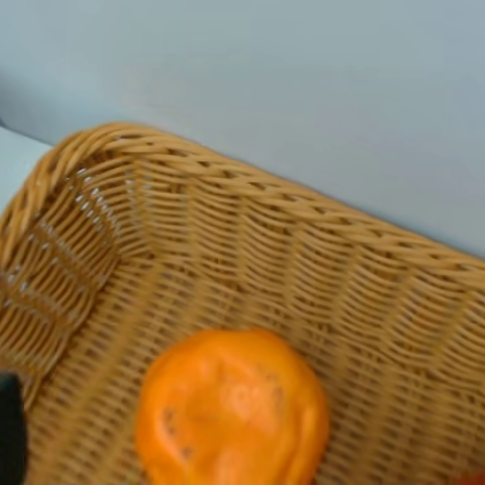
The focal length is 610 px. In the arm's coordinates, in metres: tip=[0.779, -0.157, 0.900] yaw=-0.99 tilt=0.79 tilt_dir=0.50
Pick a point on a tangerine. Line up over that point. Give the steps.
Tangerine: pixel (230, 408)
Spot straight below the gripper: (242, 445)
Offset right in the picture ≈ -0.004 m
Offset up in the picture ≈ 0.012 m
Picture right, in the arm's axes = (cos(yaw), sin(yaw)) = (cos(-0.99), sin(-0.99)) = (0.549, -0.836)
Picture up, in the arm's axes = (-sin(yaw), cos(yaw)) = (0.836, 0.549)
Move = offset right × picture right + offset up × picture up = -0.004 × (0.549, -0.836) + 0.012 × (0.836, 0.549) = (0.008, 0.010) m
New position = tip + move = (0.779, -0.157) + (0.008, 0.010) = (0.787, -0.147) m
Length of the move = √(0.008² + 0.010²) = 0.013 m
Already lined up (within 0.02 m)? 0.013 < 0.02, so yes
